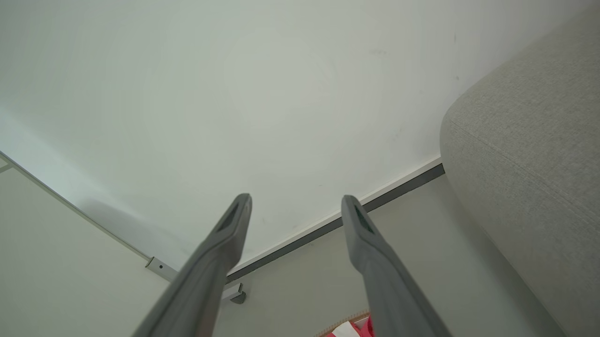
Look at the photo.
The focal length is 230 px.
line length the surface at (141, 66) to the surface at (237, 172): 39.3 centimeters
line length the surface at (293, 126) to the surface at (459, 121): 42.4 centimeters
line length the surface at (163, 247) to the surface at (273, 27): 97.7 centimeters
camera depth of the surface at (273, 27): 54.1 centimeters
